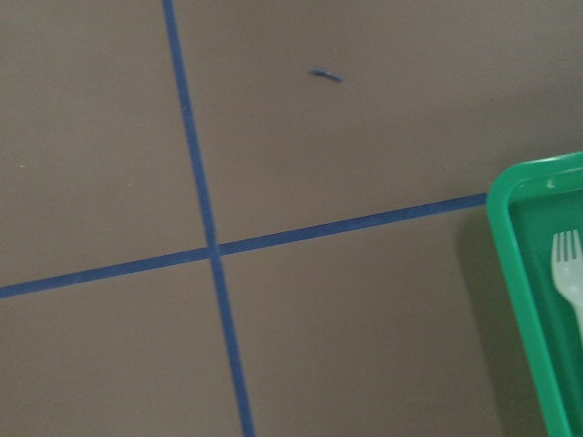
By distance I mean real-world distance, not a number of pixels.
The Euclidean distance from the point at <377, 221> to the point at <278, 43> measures 7.2 inches.
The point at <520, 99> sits 14.0 inches from the camera.
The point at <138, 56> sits 15.4 inches from the camera.
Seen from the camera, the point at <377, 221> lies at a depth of 13.9 inches.
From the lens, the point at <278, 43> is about 15.0 inches away.
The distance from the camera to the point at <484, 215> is 13.6 inches.
